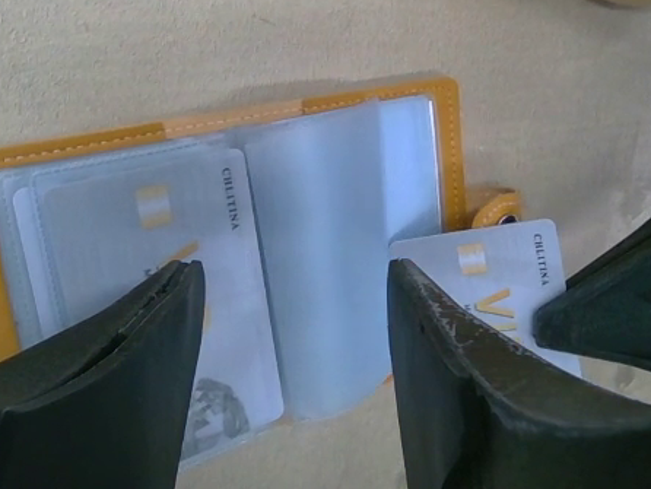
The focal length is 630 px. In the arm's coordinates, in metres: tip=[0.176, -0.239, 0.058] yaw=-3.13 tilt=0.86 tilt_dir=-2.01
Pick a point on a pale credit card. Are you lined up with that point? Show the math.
Pale credit card: at (495, 264)
Where the gripper would land if it went straight down: (242, 245)
Error right in the picture ≈ 0.083 m
Error up in the picture ≈ -0.012 m
Picture right, in the arm's axes = (cos(yaw), sin(yaw)) = (cos(-3.13), sin(-3.13)) = (-1.000, -0.012)
Picture up, in the arm's axes = (-sin(yaw), cos(yaw)) = (0.012, -1.000)
Move = error right × picture right + error up × picture up = 0.083 × (-1.000, -0.012) + (-0.012) × (0.012, -1.000) = (-0.083, 0.011) m
New position = tip + move = (0.176, -0.239) + (-0.083, 0.011) = (0.093, -0.228) m
Distance to move = √((-0.083)² + 0.011²) = 0.084 m
Lined up (within 0.02 m)? 0.084 ≥ 0.02, so no
